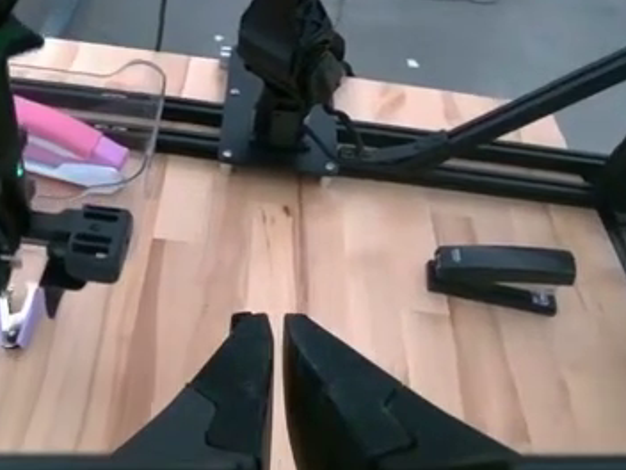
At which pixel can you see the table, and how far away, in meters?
(505, 271), 0.532 meters

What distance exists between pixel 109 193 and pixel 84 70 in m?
0.205

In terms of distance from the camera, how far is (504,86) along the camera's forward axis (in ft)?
7.931

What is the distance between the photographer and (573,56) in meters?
2.694

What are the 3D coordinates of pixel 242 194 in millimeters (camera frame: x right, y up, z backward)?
(-73, 41, -587)

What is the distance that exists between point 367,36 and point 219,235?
2.128 m

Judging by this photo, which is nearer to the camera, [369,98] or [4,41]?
[4,41]

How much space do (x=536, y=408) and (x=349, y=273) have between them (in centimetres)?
19.0

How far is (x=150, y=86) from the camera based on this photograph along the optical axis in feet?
2.137

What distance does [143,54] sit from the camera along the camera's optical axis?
70.3cm

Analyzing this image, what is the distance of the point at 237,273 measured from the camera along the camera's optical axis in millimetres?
521

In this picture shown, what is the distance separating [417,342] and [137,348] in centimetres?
23.9

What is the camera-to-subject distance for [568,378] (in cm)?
52.8

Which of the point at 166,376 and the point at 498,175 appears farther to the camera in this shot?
the point at 498,175

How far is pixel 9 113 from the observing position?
0.276 metres

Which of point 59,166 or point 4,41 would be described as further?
point 59,166

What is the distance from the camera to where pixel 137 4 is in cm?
239.2

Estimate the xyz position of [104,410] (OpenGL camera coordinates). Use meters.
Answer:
(-0.157, -0.132, -0.412)
